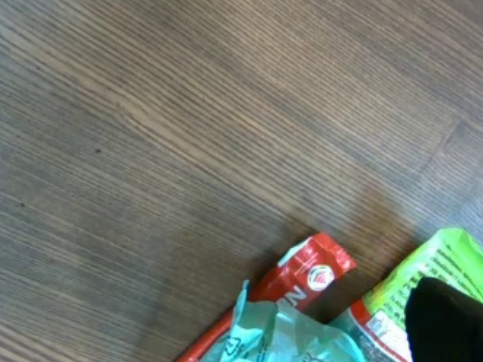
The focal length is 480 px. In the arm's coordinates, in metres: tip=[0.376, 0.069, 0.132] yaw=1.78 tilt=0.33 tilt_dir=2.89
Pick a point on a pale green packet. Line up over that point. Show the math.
Pale green packet: pixel (279, 348)
Where the gripper would land: (130, 158)
Error right in the image ≈ 0.065 m
Error up in the image ≈ -0.081 m
Image right, in the arm's axes = (cos(yaw), sin(yaw)) = (cos(1.78), sin(1.78)) = (-0.208, 0.978)
Image up, in the arm's axes = (-sin(yaw), cos(yaw)) = (-0.978, -0.208)
Move = error right × image right + error up × image up = 0.065 × (-0.208, 0.978) + (-0.081) × (-0.978, -0.208) = (0.066, 0.080) m
New position = tip + move = (0.376, 0.069) + (0.066, 0.080) = (0.442, 0.149) m
Distance to move = √(0.066² + 0.080²) = 0.104 m
Lined up to begin with (within 0.02 m)? 0.104 ≥ 0.02, so no
